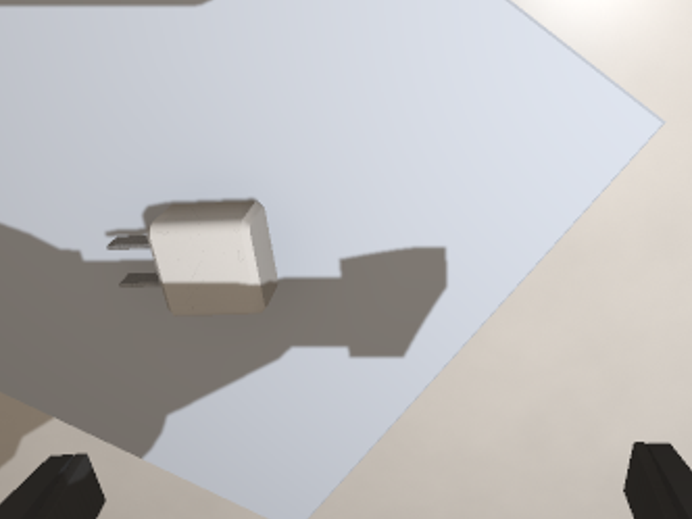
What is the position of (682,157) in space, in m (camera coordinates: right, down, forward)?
(0.150, -0.045, 0.246)

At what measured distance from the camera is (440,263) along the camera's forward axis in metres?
0.184

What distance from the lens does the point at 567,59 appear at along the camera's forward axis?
0.150 m

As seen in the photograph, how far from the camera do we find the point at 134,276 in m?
0.192

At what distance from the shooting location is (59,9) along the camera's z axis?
0.544 ft

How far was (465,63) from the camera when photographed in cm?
15.5

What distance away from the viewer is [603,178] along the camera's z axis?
0.163 meters

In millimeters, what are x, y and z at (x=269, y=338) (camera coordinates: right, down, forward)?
(-24, 27, 207)

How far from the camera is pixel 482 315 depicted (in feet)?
0.625

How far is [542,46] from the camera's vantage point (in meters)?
0.150
